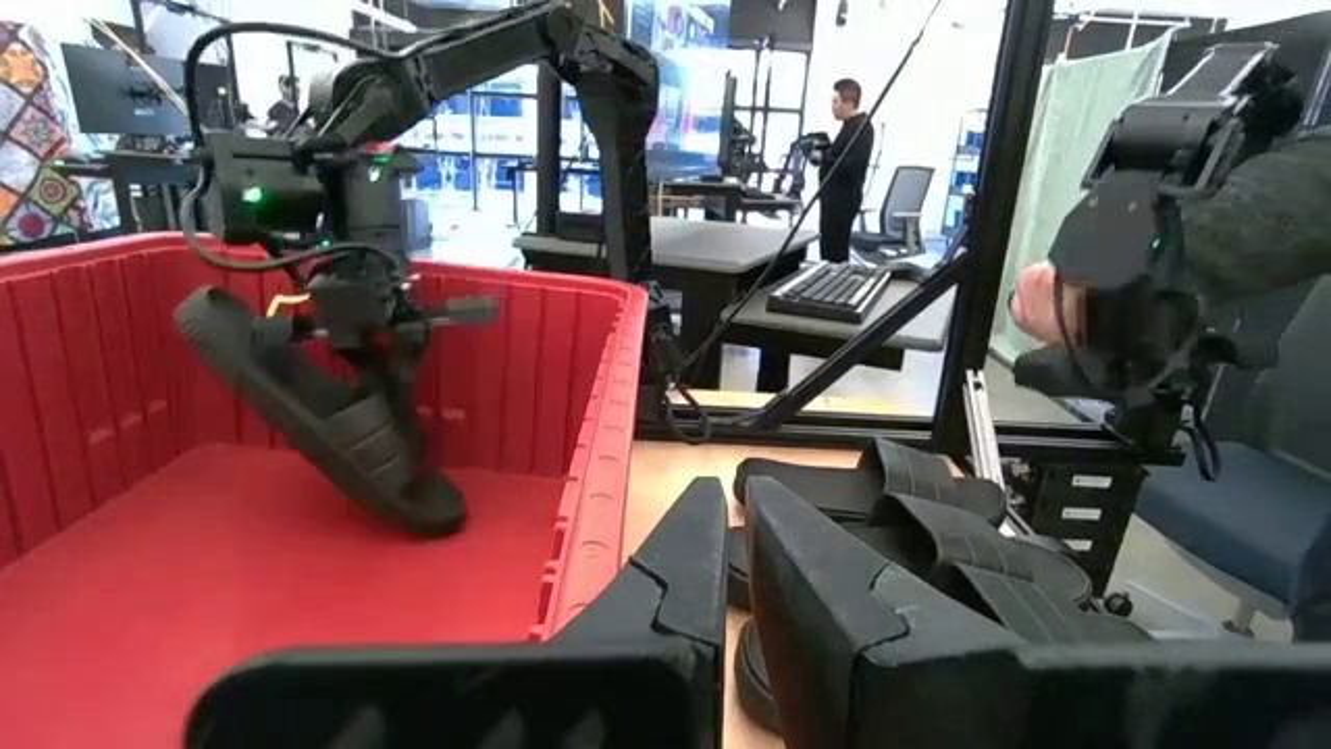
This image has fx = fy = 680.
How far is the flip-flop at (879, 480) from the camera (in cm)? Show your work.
Actual span ≈ 25.4 cm
Opposite edges: (737, 477), (993, 484)
Span in pixels = sqrt((993 - 737)^2 + (484 - 477)^2) = 256 px
Distance from the camera = focal length * actual span / span in pixels = 680 * 25.4 / 256 = 67.5 cm
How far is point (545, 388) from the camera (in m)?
0.604
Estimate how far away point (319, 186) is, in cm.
47.9
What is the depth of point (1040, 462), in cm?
78.9
